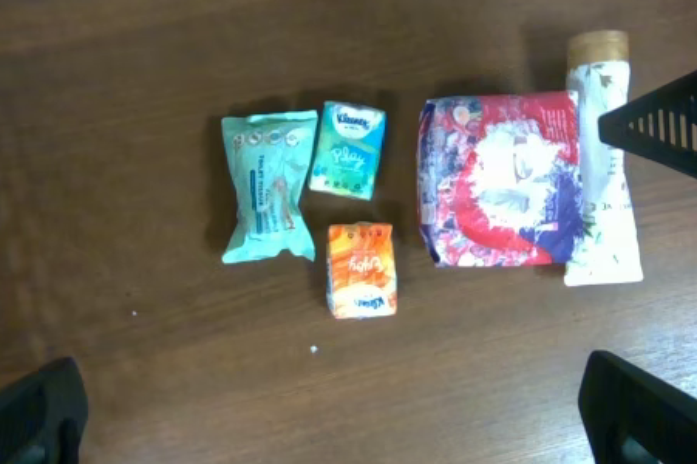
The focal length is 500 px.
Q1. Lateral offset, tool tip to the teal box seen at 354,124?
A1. 1.4 cm right or so.

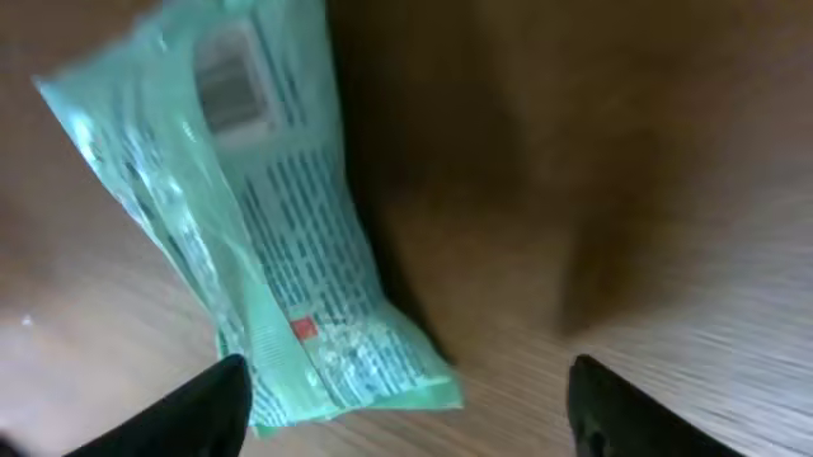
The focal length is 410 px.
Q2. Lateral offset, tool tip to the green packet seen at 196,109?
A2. 4.3 cm left or so.

